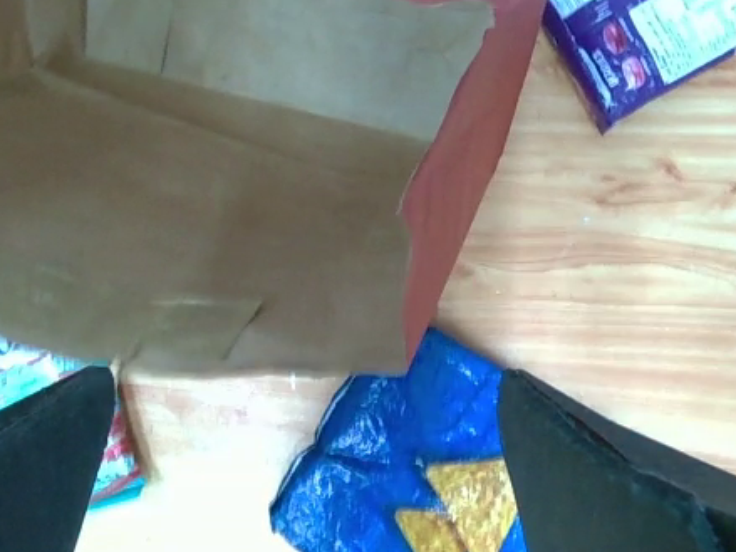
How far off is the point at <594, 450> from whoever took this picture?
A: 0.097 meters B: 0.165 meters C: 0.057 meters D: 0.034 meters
A
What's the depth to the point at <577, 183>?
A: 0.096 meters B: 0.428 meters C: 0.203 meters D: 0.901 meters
B
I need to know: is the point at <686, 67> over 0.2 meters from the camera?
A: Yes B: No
A
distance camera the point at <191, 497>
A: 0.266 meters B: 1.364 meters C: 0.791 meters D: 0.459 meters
D
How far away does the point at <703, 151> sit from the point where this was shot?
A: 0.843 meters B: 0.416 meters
B
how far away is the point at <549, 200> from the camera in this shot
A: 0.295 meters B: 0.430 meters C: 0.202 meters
B
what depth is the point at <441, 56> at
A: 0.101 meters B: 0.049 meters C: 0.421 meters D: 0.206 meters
C
